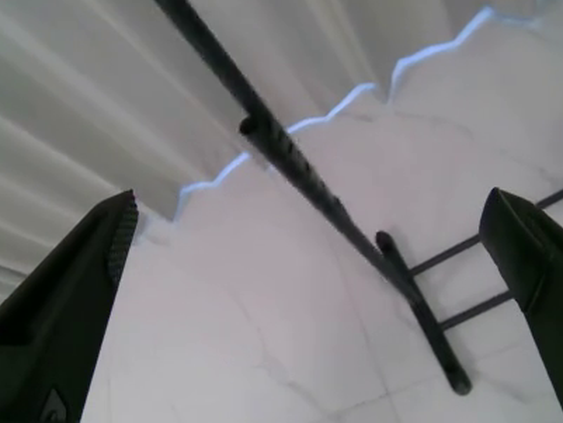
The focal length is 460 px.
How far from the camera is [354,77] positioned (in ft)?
4.38

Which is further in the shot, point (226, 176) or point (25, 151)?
point (226, 176)

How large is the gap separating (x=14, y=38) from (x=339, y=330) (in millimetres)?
977

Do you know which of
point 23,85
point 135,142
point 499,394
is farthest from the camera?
point 135,142

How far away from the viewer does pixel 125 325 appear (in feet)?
4.70

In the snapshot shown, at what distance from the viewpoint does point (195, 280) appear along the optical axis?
4.516 ft

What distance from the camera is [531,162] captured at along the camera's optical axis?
1.08 meters

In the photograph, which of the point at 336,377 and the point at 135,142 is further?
the point at 135,142

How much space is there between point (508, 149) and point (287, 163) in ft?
2.64

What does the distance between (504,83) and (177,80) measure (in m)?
0.84

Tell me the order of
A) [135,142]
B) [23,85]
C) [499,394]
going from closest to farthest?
[499,394] < [23,85] < [135,142]

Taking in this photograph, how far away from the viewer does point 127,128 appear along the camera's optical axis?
4.095 ft

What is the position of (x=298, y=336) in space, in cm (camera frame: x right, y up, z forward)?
(4.2, -31.7, 115.6)

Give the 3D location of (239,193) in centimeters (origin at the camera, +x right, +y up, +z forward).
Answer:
(-13.3, 5.7, 144.5)

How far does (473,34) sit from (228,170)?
828 mm

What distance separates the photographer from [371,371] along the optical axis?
1040mm

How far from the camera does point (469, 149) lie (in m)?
1.16

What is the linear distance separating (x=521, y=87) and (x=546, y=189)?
29.4 cm

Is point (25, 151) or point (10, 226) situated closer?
point (25, 151)

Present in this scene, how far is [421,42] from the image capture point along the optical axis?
51.49 inches

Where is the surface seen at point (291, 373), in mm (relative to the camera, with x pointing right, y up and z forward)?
(24, -398, 1122)

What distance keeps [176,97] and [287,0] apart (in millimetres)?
365

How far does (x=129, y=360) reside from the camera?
1366 mm
